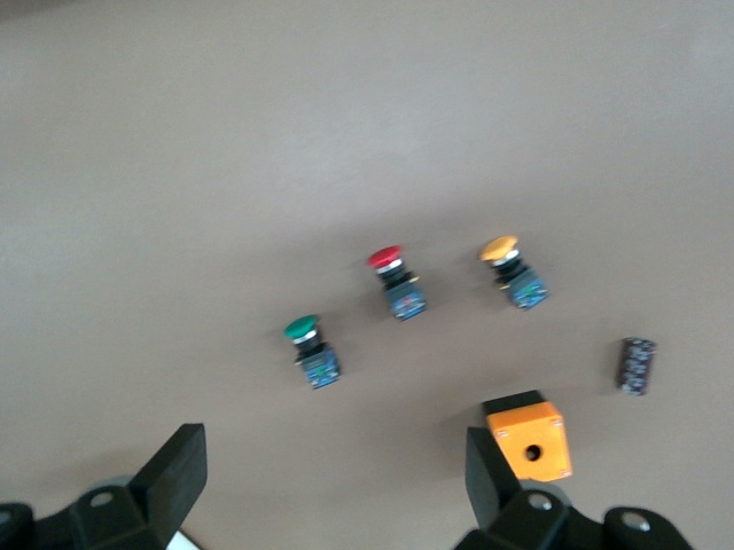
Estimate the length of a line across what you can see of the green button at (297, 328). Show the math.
Actual span ≈ 4.0 cm
Edge pixels: (287, 336), (316, 316)
Span in pixels = √((316 - 287)² + (336 - 316)²) = 35 px
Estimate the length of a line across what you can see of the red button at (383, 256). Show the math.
Actual span ≈ 3.7 cm
Edge pixels: (369, 264), (400, 249)
Span in pixels = √((400 - 369)² + (264 - 249)²) = 34 px
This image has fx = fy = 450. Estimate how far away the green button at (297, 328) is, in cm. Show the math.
Distance from the camera = focal length · actual span / span in pixels = 450 · 4.0 / 35 = 51.4 cm
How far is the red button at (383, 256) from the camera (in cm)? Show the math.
Distance from the camera = focal length · actual span / span in pixels = 450 · 3.7 / 34 = 49.0 cm
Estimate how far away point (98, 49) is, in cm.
46.1
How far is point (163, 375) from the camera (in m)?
0.538
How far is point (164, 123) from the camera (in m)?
0.475
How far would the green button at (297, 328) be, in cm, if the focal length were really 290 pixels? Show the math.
Distance from the camera = focal length · actual span / span in pixels = 290 · 4.0 / 35 = 33.1 cm
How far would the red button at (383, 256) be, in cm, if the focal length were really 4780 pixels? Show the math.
Distance from the camera = focal length · actual span / span in pixels = 4780 · 3.7 / 34 = 520.2 cm
